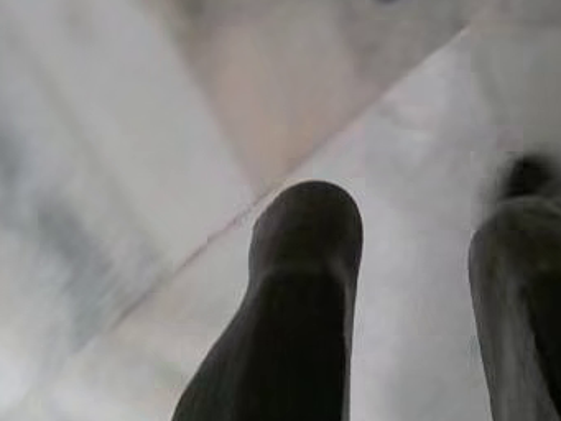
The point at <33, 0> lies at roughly 644 mm from the camera.
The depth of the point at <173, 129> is 641 mm.
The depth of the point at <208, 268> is 660 mm.
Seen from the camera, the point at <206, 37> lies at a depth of 621 mm.
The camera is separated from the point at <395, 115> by 602 mm.
